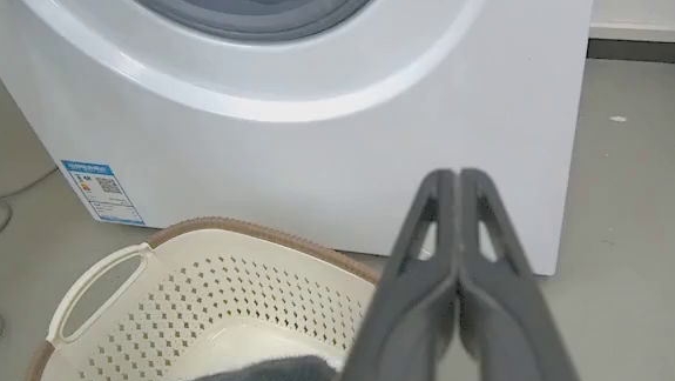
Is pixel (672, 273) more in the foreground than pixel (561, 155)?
no
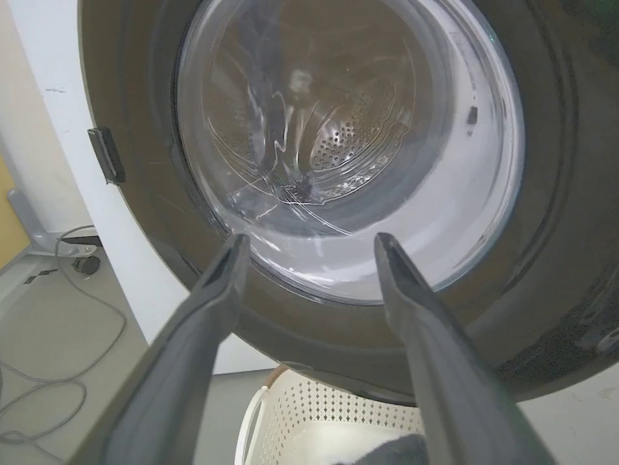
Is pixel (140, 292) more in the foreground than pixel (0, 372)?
yes
